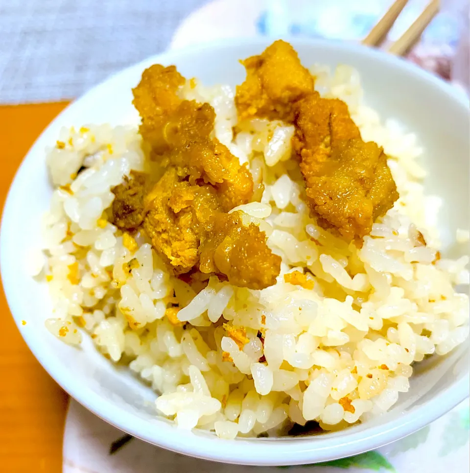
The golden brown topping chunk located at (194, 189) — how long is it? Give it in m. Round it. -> 0.05 m
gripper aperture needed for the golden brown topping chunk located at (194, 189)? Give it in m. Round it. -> 0.03 m
